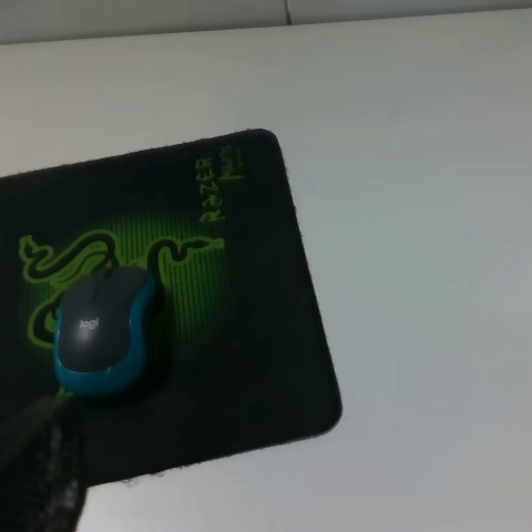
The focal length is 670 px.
How far is the mouse at x=102, y=315 in front of your fingers, counting only the gripper's forward direction? Reply in plain English.

To be level with the mouse at x=102, y=315, the gripper must still advance 10.3 inches.

Looking at this frame, should the TCP go left to align with the mouse at x=102, y=315?

Yes.

